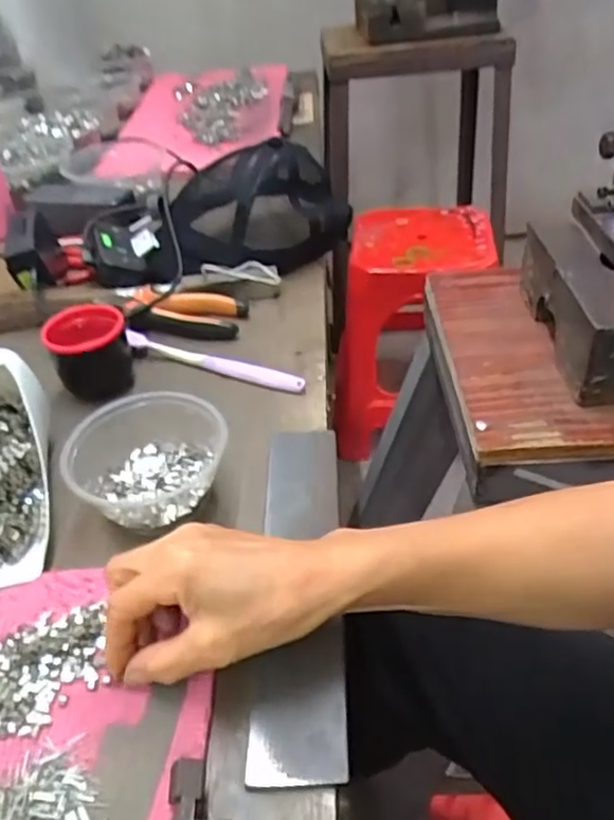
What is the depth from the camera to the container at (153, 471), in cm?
45.2
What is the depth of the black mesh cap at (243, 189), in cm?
70.8
